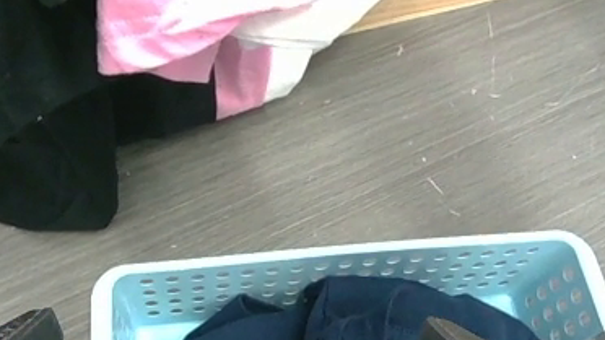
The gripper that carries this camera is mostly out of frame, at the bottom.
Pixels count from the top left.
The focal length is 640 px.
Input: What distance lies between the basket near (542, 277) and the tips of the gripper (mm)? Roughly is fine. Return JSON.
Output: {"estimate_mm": 324}
